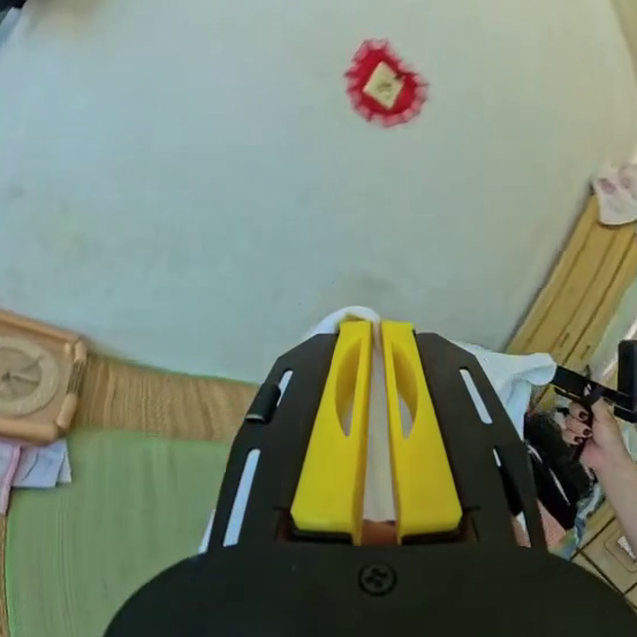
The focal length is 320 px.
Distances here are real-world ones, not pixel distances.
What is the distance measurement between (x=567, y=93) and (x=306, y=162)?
1399mm

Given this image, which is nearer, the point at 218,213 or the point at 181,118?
the point at 181,118

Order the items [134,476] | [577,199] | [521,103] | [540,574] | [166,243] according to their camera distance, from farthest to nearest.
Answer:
[577,199]
[521,103]
[166,243]
[134,476]
[540,574]

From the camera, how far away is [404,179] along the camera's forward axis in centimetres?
105.0

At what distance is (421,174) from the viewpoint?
3.495ft

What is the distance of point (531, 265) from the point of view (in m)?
1.59

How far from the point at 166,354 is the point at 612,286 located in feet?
7.00

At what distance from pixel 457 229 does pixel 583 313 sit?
96.8 centimetres

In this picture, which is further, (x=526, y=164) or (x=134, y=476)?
(x=526, y=164)

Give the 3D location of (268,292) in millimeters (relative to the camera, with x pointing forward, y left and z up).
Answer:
(1064, 162, 86)

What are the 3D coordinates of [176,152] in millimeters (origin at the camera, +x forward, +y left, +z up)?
(762, 381, 425)

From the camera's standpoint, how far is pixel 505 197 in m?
1.26

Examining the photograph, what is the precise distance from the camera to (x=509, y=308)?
1.69m

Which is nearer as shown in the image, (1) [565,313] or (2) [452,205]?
(2) [452,205]

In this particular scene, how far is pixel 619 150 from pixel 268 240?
2359 millimetres

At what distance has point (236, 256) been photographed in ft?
3.17

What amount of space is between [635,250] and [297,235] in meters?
1.82

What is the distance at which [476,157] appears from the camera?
1.10m

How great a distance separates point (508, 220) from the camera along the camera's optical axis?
1.34 metres

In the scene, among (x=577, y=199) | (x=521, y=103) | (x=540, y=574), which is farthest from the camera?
(x=577, y=199)

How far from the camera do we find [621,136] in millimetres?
1353

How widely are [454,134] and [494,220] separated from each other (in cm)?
48.1

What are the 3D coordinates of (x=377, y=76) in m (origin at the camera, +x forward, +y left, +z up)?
(0.840, -0.146, 0.746)
